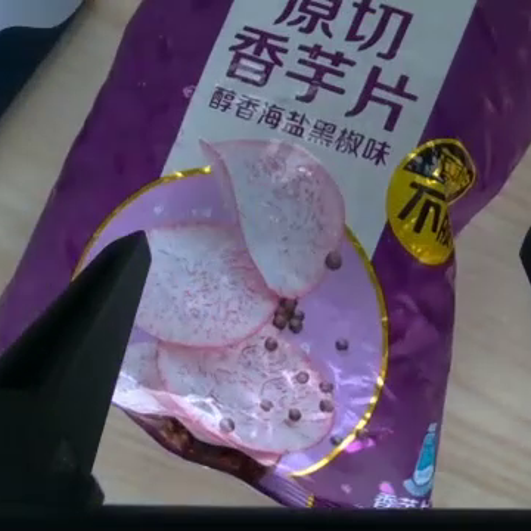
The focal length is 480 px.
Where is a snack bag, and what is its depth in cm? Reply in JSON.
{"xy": [310, 130], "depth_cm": 13.8}
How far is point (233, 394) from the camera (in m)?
0.14
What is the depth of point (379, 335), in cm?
14.1
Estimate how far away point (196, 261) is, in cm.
14.0
